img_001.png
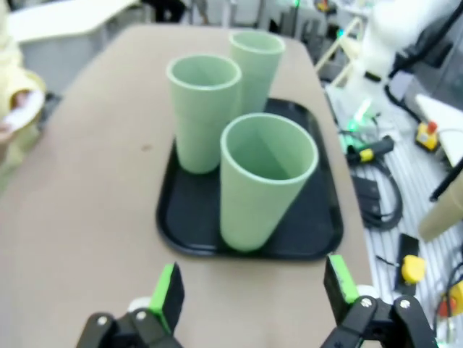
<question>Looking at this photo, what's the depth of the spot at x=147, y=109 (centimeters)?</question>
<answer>approximately 48.5 centimetres</answer>
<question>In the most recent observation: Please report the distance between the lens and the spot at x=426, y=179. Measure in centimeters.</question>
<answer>approximately 66.7 centimetres</answer>
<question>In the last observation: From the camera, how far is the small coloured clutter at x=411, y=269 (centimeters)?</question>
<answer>approximately 44.6 centimetres</answer>
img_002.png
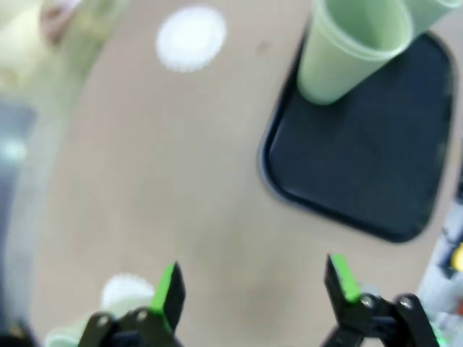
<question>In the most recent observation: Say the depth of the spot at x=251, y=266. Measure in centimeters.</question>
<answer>approximately 32.1 centimetres</answer>
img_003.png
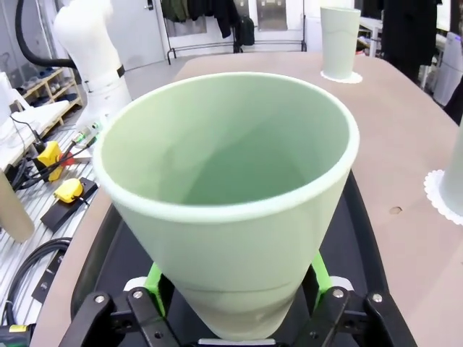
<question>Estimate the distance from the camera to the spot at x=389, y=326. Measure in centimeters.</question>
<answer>approximately 7.0 centimetres</answer>
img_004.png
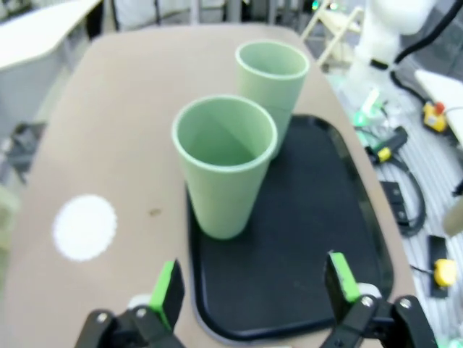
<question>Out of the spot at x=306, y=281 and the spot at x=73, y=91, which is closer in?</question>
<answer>the spot at x=306, y=281</answer>
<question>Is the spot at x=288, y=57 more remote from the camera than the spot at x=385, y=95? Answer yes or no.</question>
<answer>no</answer>
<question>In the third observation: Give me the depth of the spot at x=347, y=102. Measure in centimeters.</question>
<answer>approximately 42.4 centimetres</answer>
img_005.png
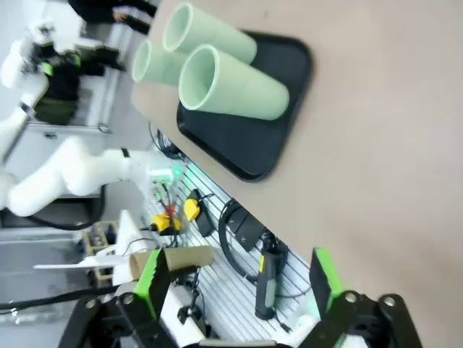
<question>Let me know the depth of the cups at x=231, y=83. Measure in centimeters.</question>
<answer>approximately 31.4 centimetres</answer>
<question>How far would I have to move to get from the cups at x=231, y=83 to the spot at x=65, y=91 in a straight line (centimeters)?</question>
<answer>approximately 378.5 centimetres</answer>
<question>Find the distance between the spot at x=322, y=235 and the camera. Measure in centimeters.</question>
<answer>approximately 36.8 centimetres</answer>
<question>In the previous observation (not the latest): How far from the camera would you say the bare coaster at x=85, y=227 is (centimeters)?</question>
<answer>approximately 32.2 centimetres</answer>
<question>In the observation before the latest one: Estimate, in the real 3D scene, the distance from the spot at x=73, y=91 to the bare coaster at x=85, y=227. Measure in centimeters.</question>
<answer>approximately 34.1 centimetres</answer>
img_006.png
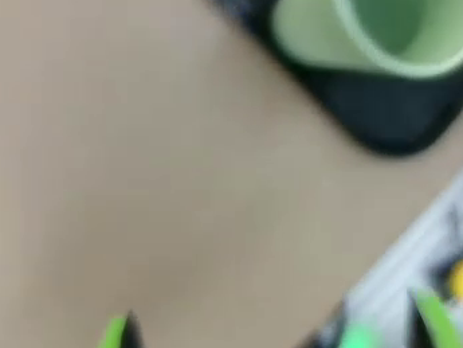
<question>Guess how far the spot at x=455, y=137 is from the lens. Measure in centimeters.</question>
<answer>approximately 39.8 centimetres</answer>
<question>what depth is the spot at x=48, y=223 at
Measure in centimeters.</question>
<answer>approximately 36.1 centimetres</answer>
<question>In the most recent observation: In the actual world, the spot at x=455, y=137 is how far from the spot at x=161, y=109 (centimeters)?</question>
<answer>approximately 25.2 centimetres</answer>
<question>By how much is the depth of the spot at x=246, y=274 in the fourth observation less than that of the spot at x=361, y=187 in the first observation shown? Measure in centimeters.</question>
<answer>29.8 centimetres</answer>
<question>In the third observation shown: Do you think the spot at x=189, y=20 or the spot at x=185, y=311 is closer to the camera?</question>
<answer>the spot at x=185, y=311</answer>
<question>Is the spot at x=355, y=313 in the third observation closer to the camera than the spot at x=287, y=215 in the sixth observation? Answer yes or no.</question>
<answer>yes</answer>
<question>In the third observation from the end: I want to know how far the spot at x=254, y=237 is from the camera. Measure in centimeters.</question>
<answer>approximately 33.1 centimetres</answer>
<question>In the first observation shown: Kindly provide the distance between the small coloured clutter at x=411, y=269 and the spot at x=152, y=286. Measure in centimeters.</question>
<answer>approximately 50.5 centimetres</answer>
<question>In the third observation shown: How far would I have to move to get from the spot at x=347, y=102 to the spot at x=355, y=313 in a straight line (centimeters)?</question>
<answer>approximately 41.9 centimetres</answer>
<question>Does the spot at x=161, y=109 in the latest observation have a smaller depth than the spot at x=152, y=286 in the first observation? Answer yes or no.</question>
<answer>no</answer>
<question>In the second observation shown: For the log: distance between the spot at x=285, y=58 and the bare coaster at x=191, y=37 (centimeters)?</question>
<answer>approximately 13.4 centimetres</answer>
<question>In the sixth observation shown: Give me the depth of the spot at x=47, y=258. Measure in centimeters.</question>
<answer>approximately 36.7 centimetres</answer>
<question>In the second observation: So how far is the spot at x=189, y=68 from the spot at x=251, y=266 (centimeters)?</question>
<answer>approximately 27.3 centimetres</answer>
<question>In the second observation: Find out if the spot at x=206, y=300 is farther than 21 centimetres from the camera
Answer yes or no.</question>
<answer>yes</answer>
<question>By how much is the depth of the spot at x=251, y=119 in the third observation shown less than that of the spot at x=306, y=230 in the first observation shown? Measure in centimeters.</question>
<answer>24.6 centimetres</answer>
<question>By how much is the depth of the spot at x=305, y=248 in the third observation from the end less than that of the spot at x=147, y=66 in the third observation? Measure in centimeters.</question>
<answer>351.1 centimetres</answer>
